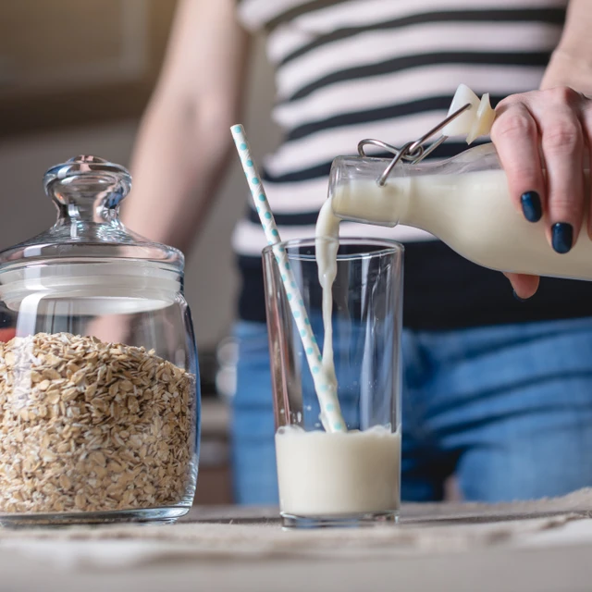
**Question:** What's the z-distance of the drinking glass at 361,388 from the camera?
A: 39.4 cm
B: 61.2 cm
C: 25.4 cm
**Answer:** B: 61.2 cm

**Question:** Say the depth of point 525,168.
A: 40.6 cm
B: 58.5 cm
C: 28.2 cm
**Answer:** B: 58.5 cm

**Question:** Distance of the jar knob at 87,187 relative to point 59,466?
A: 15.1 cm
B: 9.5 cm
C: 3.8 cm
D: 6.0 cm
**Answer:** A: 15.1 cm

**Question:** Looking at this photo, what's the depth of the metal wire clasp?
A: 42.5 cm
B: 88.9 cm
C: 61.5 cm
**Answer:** C: 61.5 cm

